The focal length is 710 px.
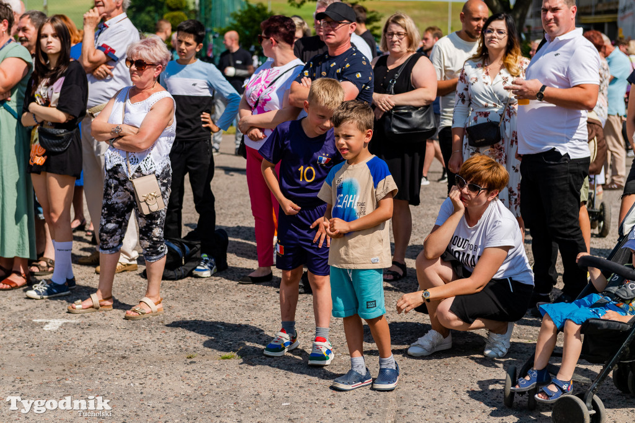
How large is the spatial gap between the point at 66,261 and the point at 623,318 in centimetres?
413

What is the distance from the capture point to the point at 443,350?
14.8 feet

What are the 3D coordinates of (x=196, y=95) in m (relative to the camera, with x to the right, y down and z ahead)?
(-1.08, -1.04, 6.35)

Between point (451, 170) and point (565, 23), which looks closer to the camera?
point (565, 23)

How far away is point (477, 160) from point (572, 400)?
1.56 meters

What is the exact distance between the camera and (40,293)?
5527 mm

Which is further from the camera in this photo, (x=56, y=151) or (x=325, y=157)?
(x=56, y=151)

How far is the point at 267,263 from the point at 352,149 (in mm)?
2348

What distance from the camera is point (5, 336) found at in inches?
185

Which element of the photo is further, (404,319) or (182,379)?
(404,319)

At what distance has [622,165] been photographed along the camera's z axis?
10797 millimetres

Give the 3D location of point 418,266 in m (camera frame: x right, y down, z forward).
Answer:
(0.64, 0.35, 4.46)

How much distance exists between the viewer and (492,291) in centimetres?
430

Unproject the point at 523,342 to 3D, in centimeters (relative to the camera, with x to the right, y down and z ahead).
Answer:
(135, 86, 464)

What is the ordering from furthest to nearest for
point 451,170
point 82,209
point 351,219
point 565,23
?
point 82,209 > point 451,170 > point 565,23 > point 351,219

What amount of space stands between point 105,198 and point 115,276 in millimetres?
1333

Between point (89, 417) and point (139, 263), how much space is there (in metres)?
3.19

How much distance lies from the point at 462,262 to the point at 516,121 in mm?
1403

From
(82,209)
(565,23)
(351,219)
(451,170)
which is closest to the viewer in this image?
(351,219)

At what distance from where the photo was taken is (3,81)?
5.60m

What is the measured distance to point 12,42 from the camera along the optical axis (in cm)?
577

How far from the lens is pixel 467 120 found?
5707 mm

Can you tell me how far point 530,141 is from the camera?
4.98m
